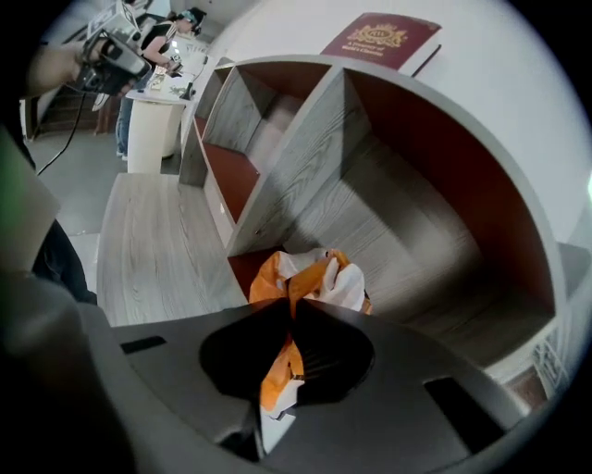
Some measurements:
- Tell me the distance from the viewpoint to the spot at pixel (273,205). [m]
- 0.180 m
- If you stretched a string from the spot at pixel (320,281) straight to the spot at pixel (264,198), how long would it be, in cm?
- 10.9 cm
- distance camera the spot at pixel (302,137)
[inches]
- 4.6 in
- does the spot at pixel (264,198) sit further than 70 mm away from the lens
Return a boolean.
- true
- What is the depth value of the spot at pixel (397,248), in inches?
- 6.8 in
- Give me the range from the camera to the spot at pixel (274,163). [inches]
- 5.0 in
